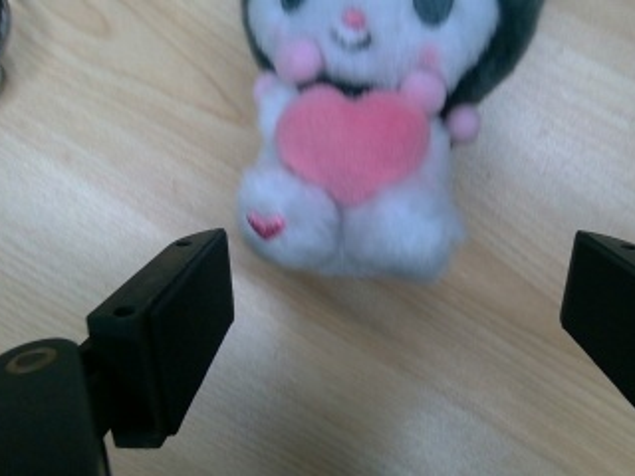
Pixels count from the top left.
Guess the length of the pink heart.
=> 3.0 cm
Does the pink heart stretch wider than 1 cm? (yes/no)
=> Yes
